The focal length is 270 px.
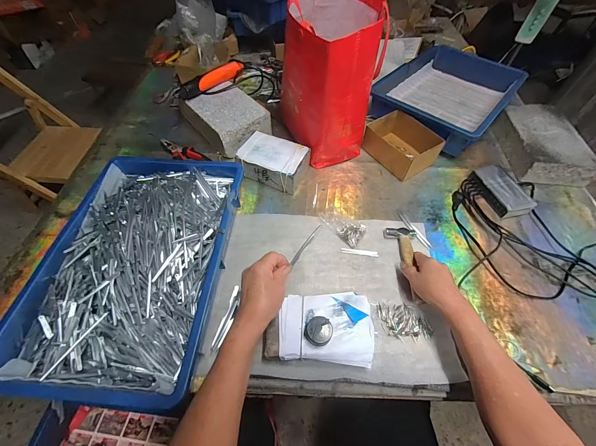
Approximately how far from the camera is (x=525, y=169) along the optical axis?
2.024 feet

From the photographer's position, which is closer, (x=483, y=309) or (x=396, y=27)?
(x=483, y=309)

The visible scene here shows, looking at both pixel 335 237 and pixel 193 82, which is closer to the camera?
pixel 335 237

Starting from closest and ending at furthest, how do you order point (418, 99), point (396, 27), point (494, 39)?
point (418, 99), point (396, 27), point (494, 39)

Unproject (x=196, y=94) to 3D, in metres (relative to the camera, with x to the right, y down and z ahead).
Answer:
(-0.248, -0.312, 0.651)

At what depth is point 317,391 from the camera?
0.407m

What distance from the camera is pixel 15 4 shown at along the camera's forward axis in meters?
1.454

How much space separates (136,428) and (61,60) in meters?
2.132

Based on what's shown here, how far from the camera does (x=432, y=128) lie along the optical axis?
631mm

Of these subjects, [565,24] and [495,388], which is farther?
[565,24]

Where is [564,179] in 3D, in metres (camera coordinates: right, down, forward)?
(0.605, -0.098, 0.608)

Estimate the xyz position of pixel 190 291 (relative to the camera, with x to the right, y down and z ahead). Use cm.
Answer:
(-17.6, 11.3, 43.9)

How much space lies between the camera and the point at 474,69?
0.819 meters

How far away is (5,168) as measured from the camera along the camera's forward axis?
0.848 metres

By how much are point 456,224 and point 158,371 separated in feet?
1.965

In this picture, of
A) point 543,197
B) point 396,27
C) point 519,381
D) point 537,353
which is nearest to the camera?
point 519,381

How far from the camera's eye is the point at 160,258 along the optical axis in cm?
44.2

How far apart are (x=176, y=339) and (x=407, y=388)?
0.355m

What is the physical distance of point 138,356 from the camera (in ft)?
1.267

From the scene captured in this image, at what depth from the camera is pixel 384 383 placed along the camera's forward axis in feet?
1.296

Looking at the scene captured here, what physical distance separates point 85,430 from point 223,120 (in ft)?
2.409

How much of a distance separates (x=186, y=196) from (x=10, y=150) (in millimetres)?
1545

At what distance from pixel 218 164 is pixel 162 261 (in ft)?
0.786
